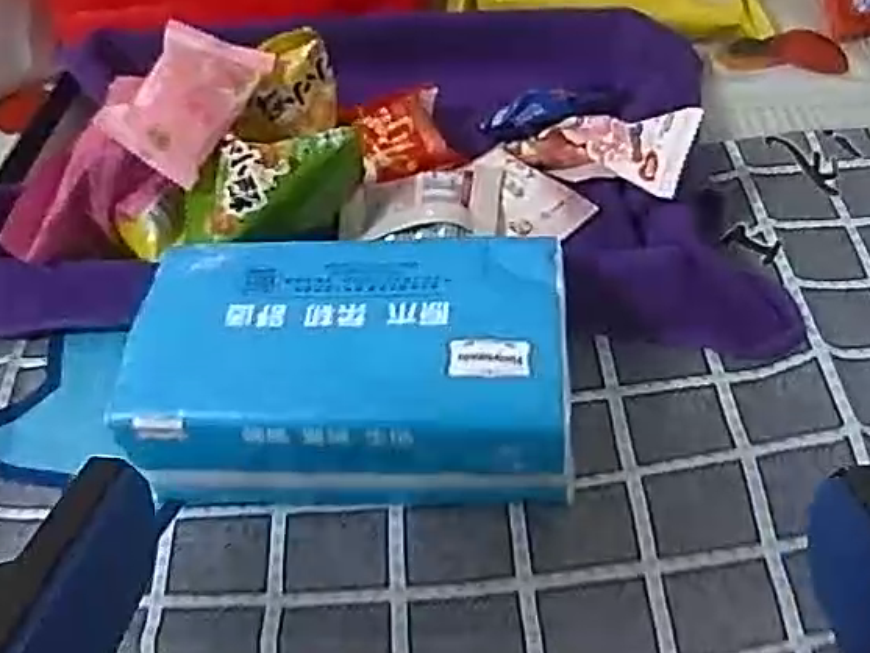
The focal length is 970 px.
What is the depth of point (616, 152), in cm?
41.9
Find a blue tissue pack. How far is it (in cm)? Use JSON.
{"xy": [303, 369], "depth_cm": 31.2}
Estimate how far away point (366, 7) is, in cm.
54.3
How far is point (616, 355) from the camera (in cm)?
38.4
